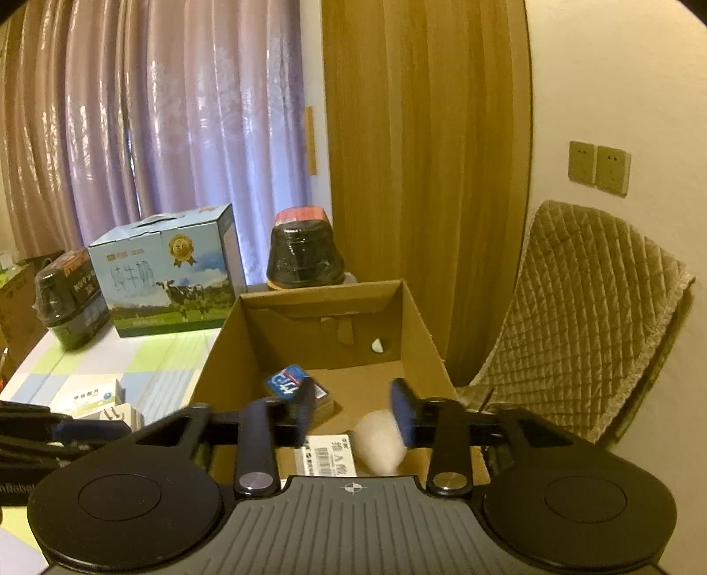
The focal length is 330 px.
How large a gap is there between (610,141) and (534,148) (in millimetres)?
259

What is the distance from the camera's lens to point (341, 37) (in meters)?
0.512

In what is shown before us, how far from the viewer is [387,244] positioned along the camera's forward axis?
750mm

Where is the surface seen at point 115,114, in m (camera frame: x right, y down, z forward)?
(-1.095, -0.888, 1.057)

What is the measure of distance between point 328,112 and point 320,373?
1.655 feet

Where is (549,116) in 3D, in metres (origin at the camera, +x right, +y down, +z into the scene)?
(0.469, -0.447, 0.585)

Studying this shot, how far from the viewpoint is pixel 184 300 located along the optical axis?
549 mm

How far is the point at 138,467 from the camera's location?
0.053m

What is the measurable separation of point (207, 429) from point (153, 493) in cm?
3.2

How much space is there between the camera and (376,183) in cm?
67.8

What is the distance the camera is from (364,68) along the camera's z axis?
0.552m

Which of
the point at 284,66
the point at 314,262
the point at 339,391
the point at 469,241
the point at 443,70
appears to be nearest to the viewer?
the point at 339,391

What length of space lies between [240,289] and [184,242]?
0.155 m

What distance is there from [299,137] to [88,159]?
1074 millimetres

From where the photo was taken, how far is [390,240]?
2.444 feet

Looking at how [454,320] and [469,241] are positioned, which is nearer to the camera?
[469,241]

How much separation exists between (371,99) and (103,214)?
4.740 feet

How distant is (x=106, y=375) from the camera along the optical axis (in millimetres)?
467

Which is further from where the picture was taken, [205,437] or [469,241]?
[469,241]

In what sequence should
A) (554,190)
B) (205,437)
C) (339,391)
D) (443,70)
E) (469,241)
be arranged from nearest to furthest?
(205,437), (339,391), (443,70), (554,190), (469,241)

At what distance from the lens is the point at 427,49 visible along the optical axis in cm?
54.2

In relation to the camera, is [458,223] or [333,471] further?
[458,223]

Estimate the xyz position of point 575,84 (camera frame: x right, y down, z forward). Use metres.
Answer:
(0.484, -0.477, 0.468)
